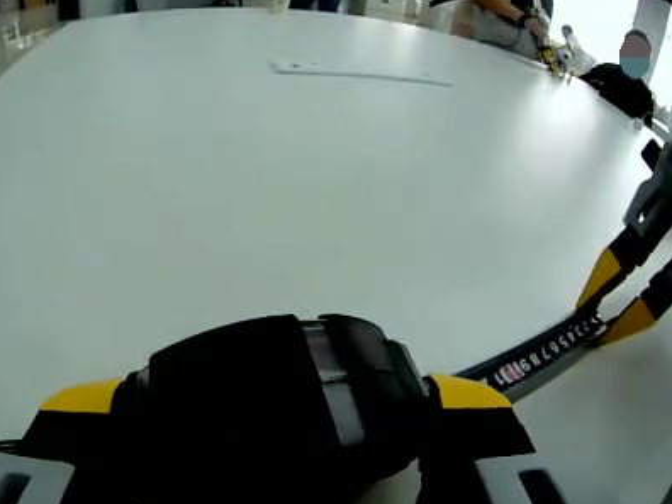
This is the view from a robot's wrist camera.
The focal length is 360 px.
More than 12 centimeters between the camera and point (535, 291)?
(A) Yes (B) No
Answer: A
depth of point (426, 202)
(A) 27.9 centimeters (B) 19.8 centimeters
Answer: A
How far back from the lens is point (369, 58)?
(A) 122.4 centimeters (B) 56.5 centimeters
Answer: B
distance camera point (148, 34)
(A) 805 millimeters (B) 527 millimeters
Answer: B
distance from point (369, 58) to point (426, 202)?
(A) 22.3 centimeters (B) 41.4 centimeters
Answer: B
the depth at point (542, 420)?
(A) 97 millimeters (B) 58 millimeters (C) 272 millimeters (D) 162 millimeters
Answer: D
